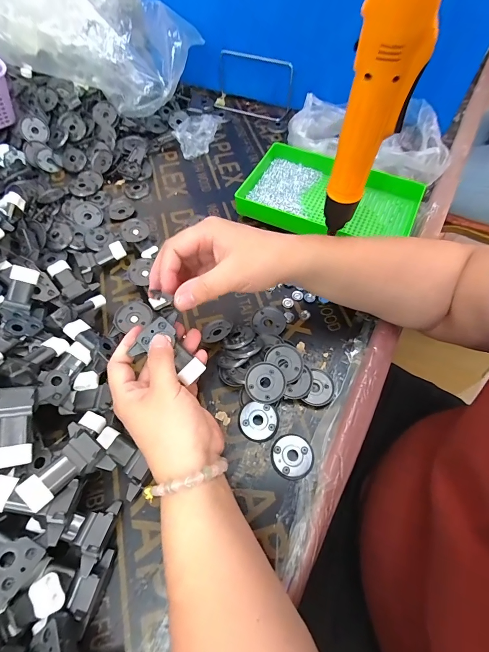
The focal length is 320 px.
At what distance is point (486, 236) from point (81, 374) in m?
1.092

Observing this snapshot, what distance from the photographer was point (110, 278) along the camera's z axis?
439mm

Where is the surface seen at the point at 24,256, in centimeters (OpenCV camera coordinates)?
(-28.0, -8.8, 40.7)

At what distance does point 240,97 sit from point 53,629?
83.1cm

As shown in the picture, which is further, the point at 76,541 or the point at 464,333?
the point at 464,333

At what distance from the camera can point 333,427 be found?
13.25 inches

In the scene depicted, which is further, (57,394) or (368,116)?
(57,394)

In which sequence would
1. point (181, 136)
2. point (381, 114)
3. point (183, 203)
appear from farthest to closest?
point (181, 136) → point (183, 203) → point (381, 114)

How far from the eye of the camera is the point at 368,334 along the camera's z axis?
39.0 cm

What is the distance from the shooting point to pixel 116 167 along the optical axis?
1.767ft

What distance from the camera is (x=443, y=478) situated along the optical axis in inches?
10.94

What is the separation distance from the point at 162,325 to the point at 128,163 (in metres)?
0.378

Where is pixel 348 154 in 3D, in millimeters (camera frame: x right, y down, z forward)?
(86, -142, 265)

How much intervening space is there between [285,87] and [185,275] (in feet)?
1.734

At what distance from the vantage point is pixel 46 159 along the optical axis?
0.547m

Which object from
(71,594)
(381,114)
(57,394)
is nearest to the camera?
(381,114)

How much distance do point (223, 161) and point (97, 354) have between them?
410mm

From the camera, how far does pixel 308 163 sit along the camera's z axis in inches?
20.35

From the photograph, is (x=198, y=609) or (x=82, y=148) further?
(x=82, y=148)

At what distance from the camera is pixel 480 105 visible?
0.728 meters

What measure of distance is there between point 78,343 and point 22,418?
0.095 m

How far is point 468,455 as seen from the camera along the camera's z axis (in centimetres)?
25.2

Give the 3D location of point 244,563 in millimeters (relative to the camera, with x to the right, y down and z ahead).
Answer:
(0, 168, 226)
